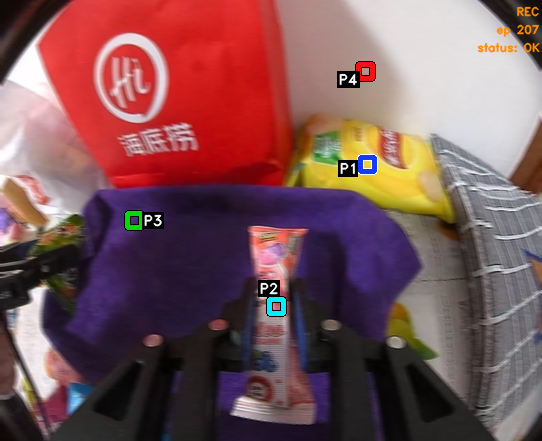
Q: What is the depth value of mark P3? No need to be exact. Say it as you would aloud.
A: twenty-two centimetres
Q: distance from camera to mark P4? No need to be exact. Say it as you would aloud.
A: eighteen centimetres
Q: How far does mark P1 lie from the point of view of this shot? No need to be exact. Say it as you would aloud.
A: eighteen centimetres
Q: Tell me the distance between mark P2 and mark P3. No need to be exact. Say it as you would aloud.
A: twenty-two centimetres
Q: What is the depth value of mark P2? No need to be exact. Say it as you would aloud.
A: nine centimetres
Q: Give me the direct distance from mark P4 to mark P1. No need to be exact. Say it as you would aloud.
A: eleven centimetres
